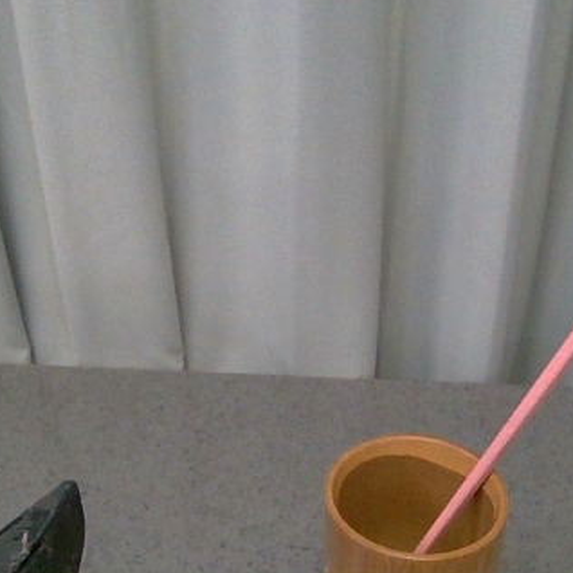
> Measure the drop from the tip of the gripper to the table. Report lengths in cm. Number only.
28.4
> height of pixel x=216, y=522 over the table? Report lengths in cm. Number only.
0.0
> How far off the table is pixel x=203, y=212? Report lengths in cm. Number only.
14.2
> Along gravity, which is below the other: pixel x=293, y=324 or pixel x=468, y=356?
pixel x=468, y=356
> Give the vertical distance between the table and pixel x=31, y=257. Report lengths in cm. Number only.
10.1
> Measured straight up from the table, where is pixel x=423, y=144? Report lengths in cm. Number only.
19.8
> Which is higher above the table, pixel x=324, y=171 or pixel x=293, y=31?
pixel x=293, y=31
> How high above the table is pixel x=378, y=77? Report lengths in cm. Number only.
25.4
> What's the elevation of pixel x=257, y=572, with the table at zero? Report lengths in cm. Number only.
0.0
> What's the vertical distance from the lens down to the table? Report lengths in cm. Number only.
35.5
